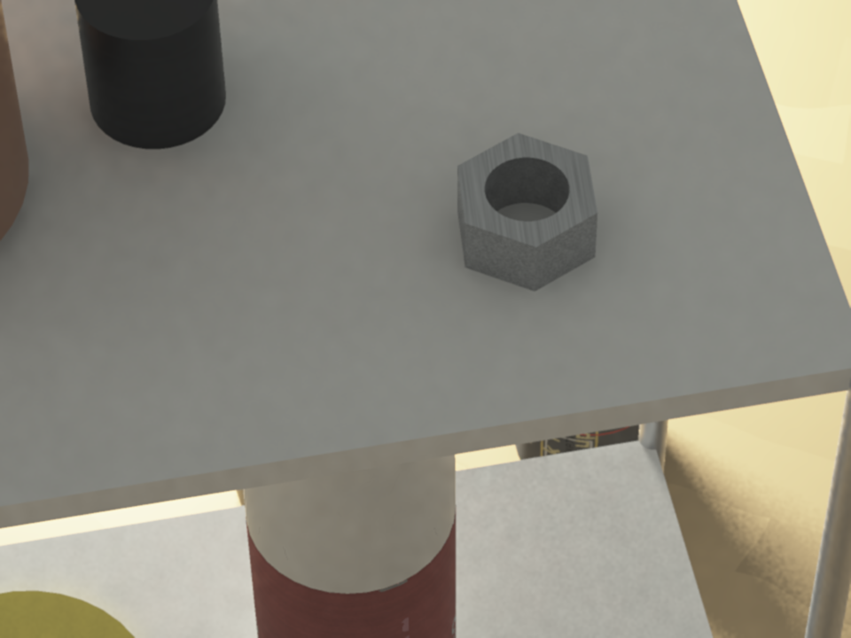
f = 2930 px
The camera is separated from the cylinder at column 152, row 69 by 0.72 metres.
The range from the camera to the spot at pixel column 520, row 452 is 1.29 metres.
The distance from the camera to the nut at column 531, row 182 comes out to 0.72 metres.
